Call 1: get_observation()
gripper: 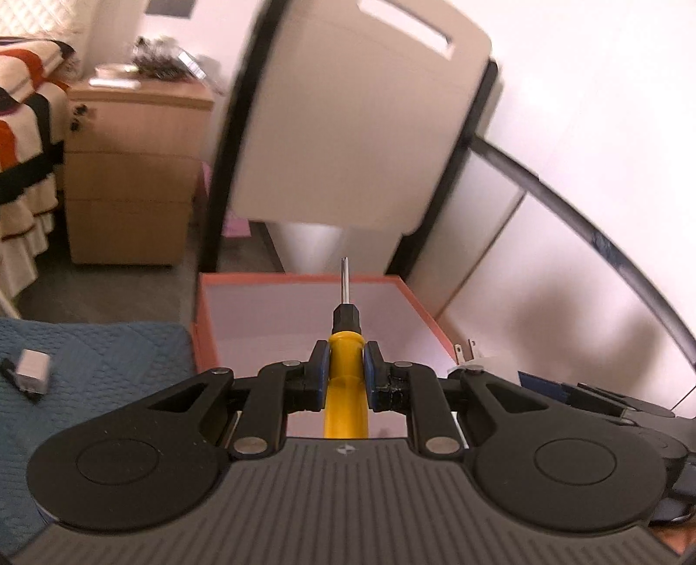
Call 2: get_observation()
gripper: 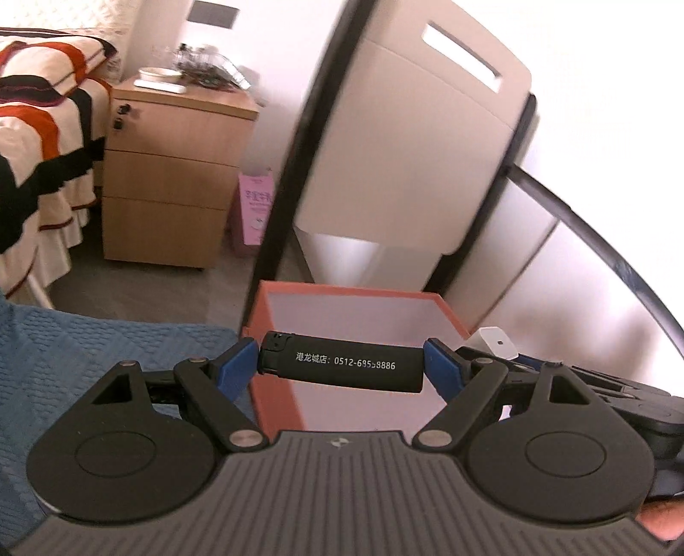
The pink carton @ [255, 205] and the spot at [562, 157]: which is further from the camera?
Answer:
the pink carton @ [255, 205]
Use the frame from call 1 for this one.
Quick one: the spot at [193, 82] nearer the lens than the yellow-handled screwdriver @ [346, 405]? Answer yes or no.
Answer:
no
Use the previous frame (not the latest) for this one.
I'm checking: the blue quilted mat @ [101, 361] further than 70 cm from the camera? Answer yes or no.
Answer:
no
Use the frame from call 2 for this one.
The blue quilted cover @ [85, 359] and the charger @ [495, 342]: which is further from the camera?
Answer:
the blue quilted cover
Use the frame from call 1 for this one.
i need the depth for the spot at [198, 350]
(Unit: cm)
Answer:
37.3 cm
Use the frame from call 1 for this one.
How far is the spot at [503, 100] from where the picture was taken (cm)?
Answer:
41.9 cm
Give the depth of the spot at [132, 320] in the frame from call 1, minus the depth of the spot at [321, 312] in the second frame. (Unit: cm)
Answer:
36.1 cm
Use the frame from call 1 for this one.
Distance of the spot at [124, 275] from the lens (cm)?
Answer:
87.5 cm
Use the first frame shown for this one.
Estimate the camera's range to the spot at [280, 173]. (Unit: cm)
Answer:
34.1 cm
